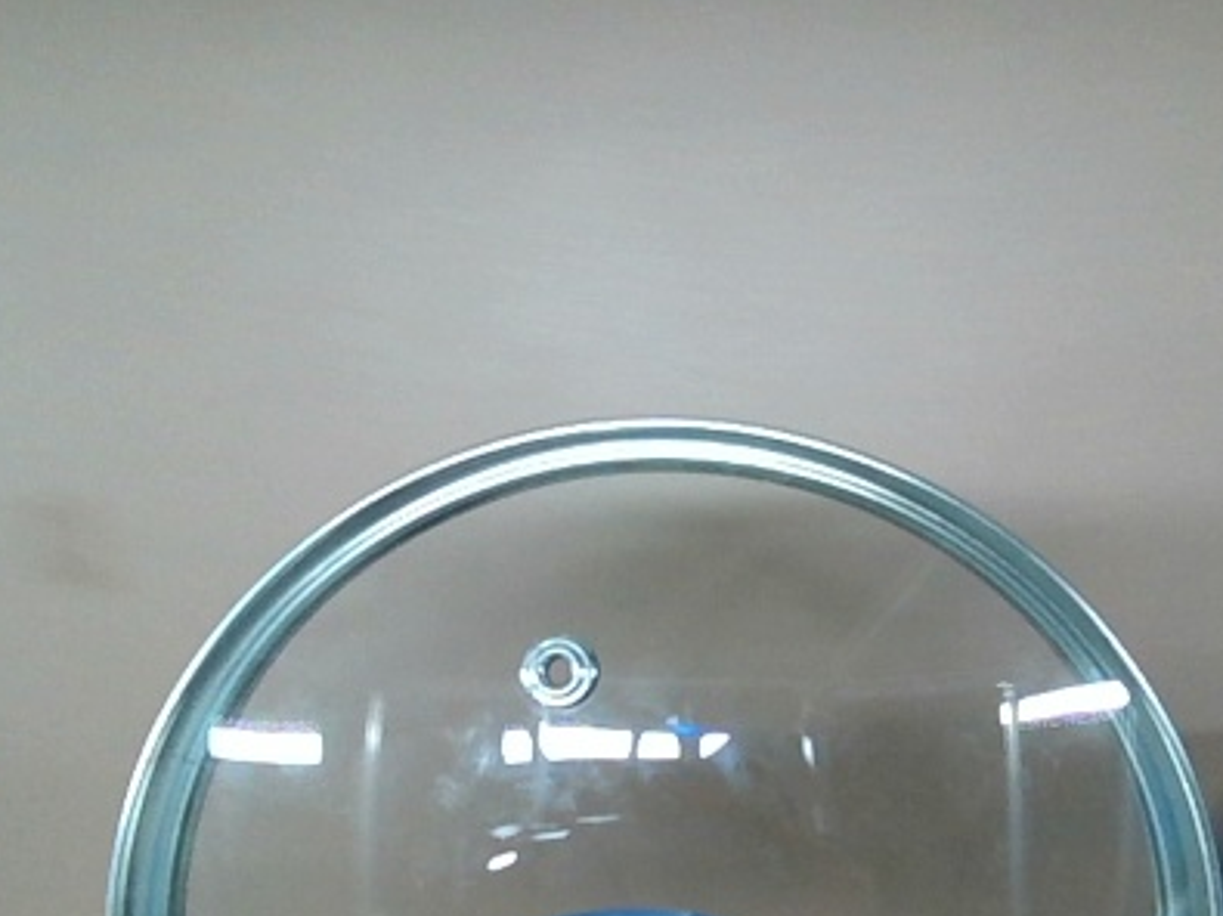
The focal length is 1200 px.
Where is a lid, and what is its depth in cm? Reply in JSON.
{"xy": [732, 676], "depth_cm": 34.9}
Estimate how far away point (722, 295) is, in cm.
36.5
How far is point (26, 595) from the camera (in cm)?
38.4
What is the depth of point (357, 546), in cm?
18.8
